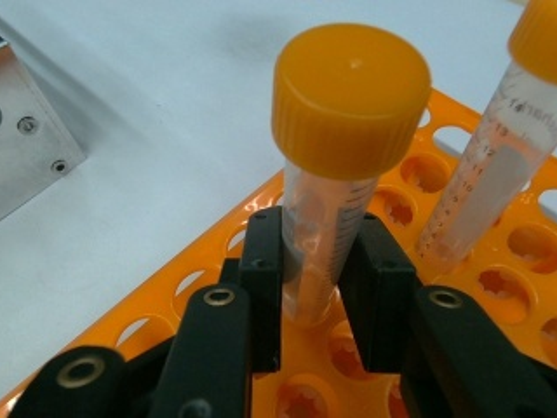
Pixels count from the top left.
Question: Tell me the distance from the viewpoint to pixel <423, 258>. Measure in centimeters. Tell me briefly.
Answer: Pixel <423, 258> lies at roughly 12.5 cm from the camera.

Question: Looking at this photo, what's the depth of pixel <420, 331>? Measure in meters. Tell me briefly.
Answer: Pixel <420, 331> sits 0.064 m from the camera.

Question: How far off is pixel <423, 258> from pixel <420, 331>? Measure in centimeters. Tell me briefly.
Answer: Going straight from pixel <420, 331> to pixel <423, 258> covers 6.6 cm.

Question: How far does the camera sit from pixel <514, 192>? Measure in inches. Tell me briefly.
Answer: Relative to the camera, pixel <514, 192> sits at a depth of 3.6 in.

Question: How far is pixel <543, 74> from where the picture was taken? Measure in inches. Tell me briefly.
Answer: Relative to the camera, pixel <543, 74> sits at a depth of 2.5 in.

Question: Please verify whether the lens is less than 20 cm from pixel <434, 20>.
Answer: no

